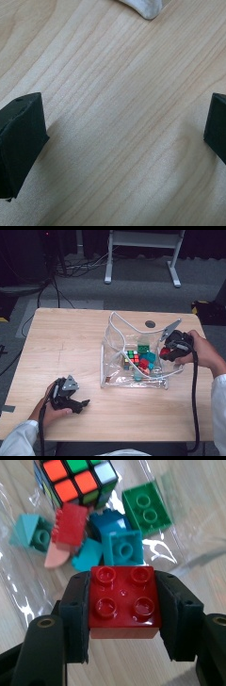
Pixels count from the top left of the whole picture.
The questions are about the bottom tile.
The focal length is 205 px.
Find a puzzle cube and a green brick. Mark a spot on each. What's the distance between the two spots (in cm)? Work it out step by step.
Puzzle cube: pixel (73, 479), depth ≈ 16.5 cm
Green brick: pixel (148, 508), depth ≈ 19.6 cm
Difference in the image plane ≈ 6.8 cm
Depth difference = 19.6 - 16.5 = 3.1 cm
Distance = √(difference in the image plane² + depth difference²) = √(6.8² + 3.1²) = 7.5 cm
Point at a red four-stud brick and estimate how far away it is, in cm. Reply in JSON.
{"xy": [122, 601], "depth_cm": 8.7}
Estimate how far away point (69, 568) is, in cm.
21.6
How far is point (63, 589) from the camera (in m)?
0.213
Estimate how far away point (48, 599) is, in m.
0.209
